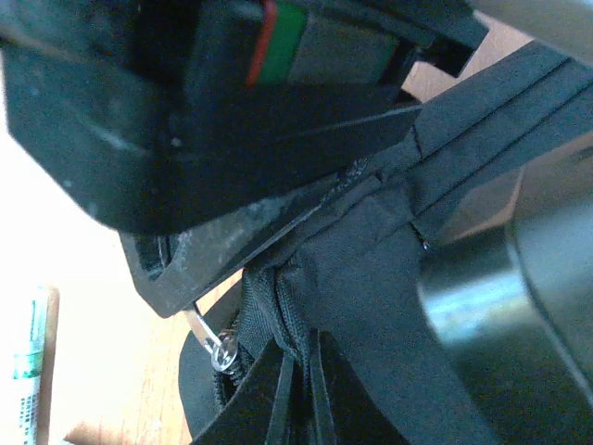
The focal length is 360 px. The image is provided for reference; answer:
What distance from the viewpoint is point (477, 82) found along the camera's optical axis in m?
0.196

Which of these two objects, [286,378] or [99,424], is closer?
[286,378]

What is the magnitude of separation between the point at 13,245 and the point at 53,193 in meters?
0.032

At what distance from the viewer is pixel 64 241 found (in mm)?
187

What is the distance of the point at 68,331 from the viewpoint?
18.3cm

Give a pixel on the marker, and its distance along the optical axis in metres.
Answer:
[28,357], 0.170 metres

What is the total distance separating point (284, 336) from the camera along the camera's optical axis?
0.092 m

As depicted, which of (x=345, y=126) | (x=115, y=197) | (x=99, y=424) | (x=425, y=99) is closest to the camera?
(x=115, y=197)

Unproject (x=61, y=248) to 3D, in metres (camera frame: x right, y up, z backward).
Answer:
(-0.122, -0.014, -0.186)

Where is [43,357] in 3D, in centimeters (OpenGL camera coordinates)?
(-12.6, -6.7, -17.8)

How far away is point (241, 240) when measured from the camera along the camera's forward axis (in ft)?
0.209

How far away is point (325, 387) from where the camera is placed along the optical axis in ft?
0.213

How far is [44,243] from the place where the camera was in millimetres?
184

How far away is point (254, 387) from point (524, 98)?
0.207m

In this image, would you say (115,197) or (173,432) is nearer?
(115,197)

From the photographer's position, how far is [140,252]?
9.6 centimetres

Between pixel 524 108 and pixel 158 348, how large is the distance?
0.233 meters
